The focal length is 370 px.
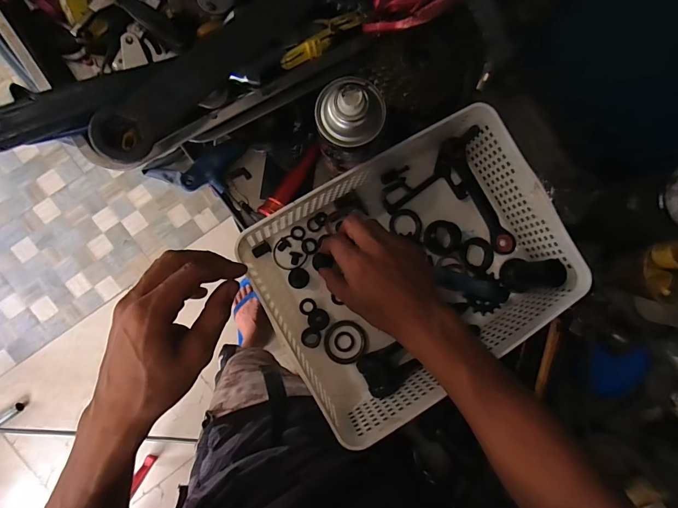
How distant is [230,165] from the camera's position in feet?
1.541

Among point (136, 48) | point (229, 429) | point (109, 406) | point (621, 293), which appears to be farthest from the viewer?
point (621, 293)

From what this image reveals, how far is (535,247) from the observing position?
45.6 centimetres

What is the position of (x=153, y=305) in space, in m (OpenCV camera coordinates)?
(-0.130, 0.036, 0.257)

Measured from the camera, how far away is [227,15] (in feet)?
1.225

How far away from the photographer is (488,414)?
312 millimetres

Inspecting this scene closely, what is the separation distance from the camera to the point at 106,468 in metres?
0.258

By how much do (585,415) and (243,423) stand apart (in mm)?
448

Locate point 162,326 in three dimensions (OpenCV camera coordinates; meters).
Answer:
(-0.125, 0.051, 0.260)

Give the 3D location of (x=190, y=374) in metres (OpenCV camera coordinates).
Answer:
(-0.114, 0.092, 0.280)

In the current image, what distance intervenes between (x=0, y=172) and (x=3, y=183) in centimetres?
3.5

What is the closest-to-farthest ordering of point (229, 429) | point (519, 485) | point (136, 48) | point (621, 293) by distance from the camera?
point (519, 485), point (136, 48), point (229, 429), point (621, 293)

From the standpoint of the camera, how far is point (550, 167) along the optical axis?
502mm

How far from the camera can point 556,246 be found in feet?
1.392

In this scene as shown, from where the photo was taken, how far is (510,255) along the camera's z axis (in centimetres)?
48.4

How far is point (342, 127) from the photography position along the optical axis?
1.055 ft

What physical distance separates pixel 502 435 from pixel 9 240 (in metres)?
1.557

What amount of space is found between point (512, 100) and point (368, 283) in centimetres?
38.1

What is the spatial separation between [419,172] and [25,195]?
1.394 metres

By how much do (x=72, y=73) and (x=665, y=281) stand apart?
2.393 feet

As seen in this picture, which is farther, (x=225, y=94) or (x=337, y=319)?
(x=337, y=319)

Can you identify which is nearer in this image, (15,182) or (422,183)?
(422,183)
